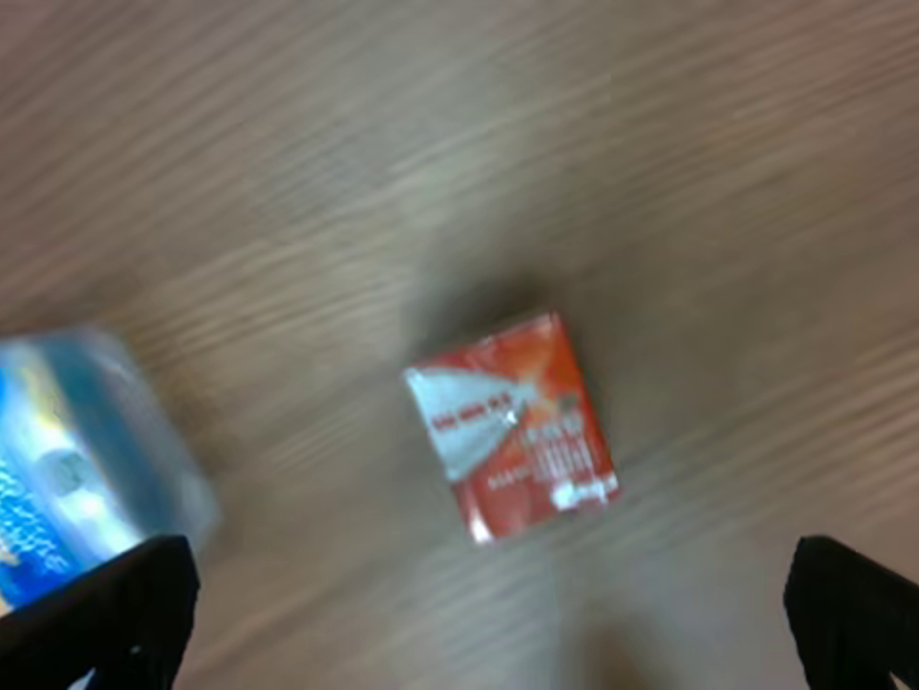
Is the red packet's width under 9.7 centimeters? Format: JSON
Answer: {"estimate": true}
